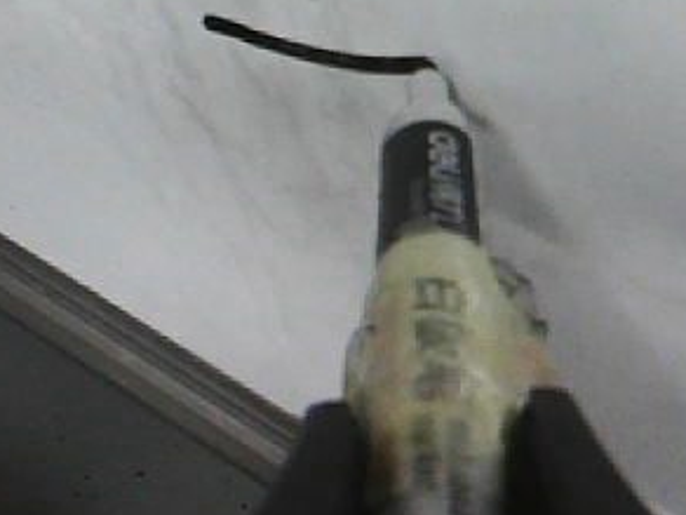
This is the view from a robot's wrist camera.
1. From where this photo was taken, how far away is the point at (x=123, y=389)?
about 0.271 m
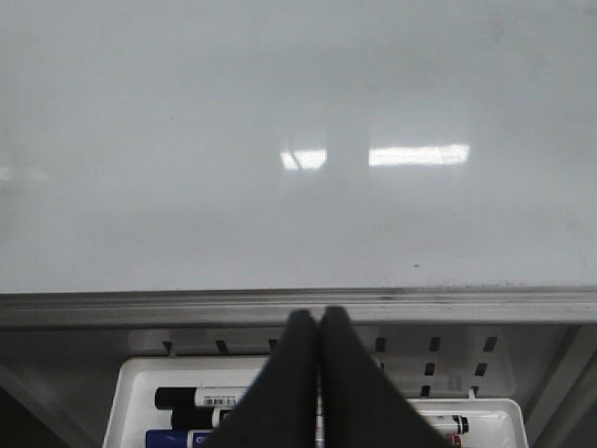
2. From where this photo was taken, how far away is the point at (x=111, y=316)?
about 0.289 m
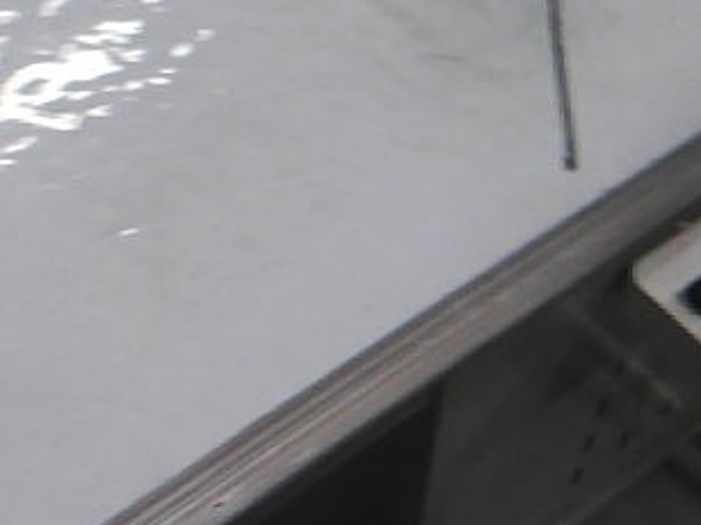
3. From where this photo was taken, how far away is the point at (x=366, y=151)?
about 0.300 m
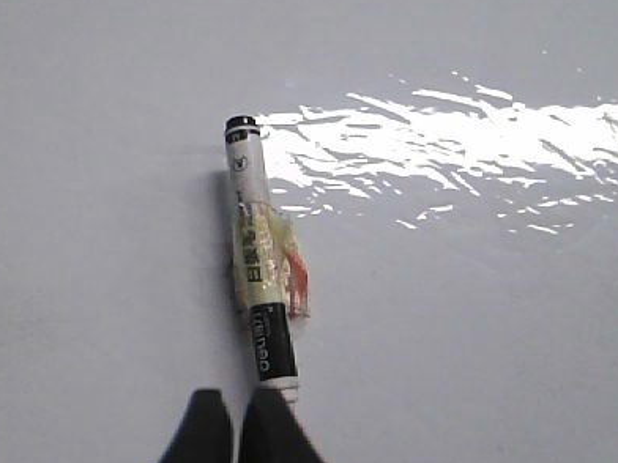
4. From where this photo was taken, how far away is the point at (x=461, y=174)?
about 0.349 m
